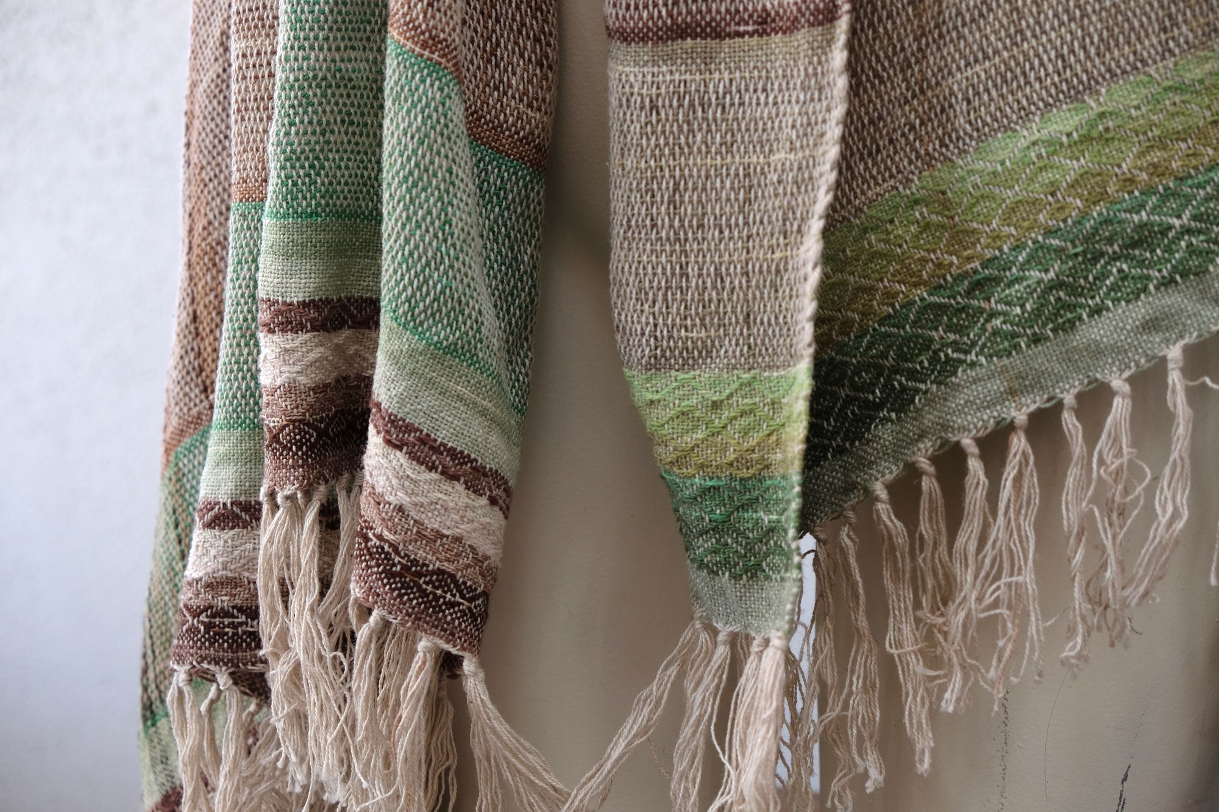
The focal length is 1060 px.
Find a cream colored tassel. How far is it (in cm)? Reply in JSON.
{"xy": [279, 630], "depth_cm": 38.3}
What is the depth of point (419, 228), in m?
0.342
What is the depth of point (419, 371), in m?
0.349
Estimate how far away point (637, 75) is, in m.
0.344
